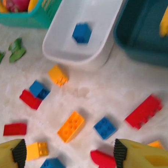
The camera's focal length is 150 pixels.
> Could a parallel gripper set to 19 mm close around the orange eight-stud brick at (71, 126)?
nope
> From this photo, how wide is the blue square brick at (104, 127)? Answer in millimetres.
around 34 mm
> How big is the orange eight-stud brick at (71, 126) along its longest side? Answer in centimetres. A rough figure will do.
around 7 cm
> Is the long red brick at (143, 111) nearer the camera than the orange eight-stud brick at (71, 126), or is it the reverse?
the long red brick
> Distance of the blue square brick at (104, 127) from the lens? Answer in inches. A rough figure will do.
around 11 in
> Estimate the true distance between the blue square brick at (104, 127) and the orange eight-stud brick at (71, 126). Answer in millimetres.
around 73 mm
